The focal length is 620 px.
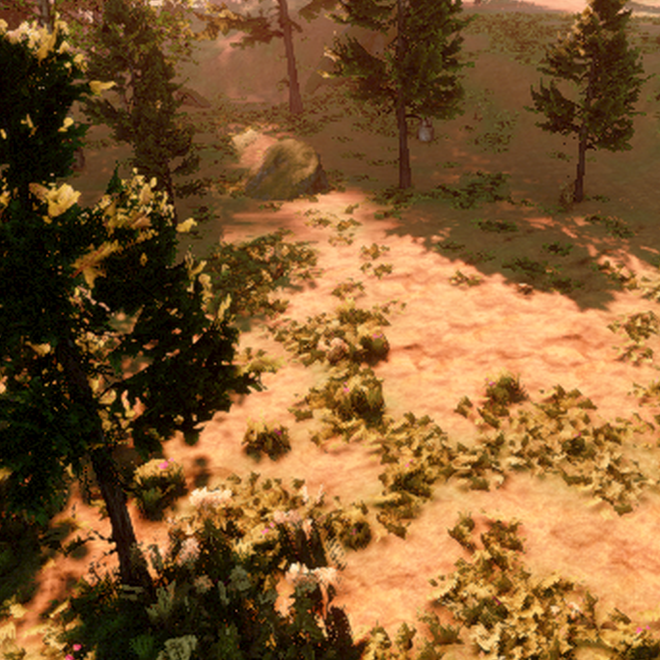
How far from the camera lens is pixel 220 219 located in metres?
18.4

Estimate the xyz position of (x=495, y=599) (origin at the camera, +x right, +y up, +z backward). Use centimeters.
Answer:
(179, -278, -696)

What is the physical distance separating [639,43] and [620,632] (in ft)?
88.7

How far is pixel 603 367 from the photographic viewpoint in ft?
34.4

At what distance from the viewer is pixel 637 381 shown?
10.1m

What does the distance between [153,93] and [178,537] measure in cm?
1455

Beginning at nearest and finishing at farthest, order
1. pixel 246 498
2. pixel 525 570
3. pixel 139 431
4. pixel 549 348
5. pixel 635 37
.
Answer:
pixel 139 431 → pixel 525 570 → pixel 246 498 → pixel 549 348 → pixel 635 37

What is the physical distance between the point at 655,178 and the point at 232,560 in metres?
18.2

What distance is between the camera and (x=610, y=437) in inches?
351

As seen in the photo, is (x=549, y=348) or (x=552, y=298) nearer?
(x=549, y=348)

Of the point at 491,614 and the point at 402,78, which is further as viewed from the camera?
the point at 402,78

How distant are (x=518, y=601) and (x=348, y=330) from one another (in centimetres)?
635

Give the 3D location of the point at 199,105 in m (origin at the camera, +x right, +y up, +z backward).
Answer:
(-6.81, 11.99, -31.84)

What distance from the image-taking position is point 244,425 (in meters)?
10.2

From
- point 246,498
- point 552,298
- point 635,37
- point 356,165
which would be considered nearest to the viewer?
point 246,498

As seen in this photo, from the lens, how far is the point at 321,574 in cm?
657

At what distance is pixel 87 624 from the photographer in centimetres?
747

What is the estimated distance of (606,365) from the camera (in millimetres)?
10524

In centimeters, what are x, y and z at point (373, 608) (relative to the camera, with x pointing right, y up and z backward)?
(52, -292, -723)

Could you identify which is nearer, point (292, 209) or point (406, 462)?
point (406, 462)

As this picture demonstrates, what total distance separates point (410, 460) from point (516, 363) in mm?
3187

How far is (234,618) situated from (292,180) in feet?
49.0

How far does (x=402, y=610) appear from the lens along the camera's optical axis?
7.15 meters
